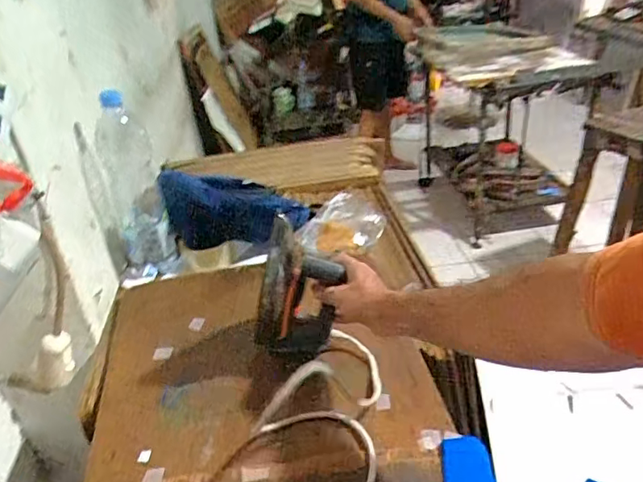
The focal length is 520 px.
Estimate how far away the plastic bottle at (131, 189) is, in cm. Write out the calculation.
Endpoints: (109, 89), (155, 267)
Physical size ≈ 32.5 cm
Apparent size = √((155 - 109)² + (267 - 89)²) = 184 px
Distance = focal length · physical size / apparent size = 520 · 32.5 / 184 = 91.8 cm
